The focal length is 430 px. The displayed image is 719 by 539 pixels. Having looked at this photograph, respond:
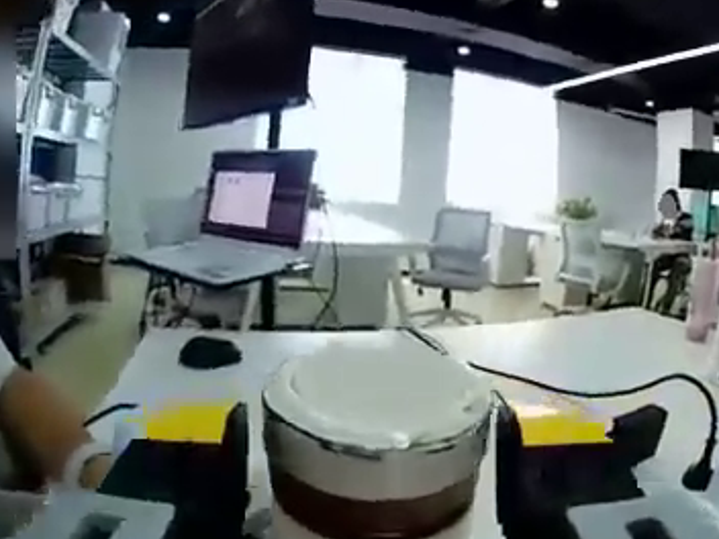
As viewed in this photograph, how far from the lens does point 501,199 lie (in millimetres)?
4864

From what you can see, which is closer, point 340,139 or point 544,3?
point 544,3

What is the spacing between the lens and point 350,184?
177.40 inches

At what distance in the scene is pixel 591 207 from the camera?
3.58 meters

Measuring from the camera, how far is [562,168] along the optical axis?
4.69m

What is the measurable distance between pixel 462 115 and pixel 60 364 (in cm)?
462.4

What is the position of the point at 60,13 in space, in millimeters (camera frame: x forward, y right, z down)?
(1630, -1680, -1339)

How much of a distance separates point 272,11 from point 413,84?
4198 mm

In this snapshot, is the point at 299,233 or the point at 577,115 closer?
the point at 299,233

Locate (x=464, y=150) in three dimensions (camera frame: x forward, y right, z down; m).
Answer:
(4.752, 1.223, -1.367)

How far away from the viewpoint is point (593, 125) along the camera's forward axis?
468.3cm

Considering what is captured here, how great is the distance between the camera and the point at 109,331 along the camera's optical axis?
238.6 centimetres

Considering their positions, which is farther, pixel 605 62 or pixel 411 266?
pixel 605 62

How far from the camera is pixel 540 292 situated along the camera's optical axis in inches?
151.31

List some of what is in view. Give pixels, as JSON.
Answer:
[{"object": "cup lid", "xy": [374, 409]}]

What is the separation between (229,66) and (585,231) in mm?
2995

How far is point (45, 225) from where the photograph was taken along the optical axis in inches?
81.27

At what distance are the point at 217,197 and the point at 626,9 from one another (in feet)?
12.75
